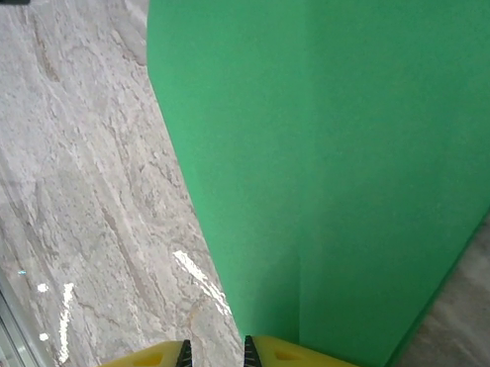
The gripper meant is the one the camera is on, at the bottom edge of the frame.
Centering the tool tip on the thin bright green paper sheet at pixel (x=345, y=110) calls for a sideways translation of 0.9 inches right.
In my own camera frame, to point at the thin bright green paper sheet I have to go up.
